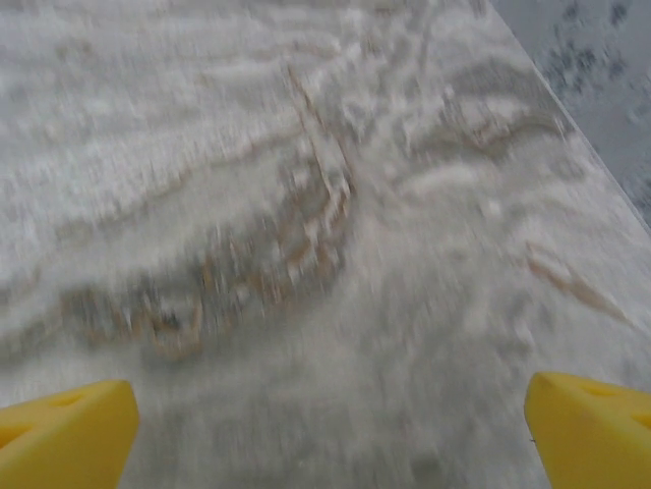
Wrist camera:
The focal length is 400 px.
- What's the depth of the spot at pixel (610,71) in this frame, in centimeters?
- 24.9 cm
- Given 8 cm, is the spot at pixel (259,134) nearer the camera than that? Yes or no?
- no
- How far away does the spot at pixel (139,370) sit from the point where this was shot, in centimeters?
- 12.8 cm
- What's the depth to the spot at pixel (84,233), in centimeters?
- 14.4 cm
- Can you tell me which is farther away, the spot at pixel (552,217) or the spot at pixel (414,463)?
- the spot at pixel (552,217)
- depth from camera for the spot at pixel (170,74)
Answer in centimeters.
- 18.2 cm
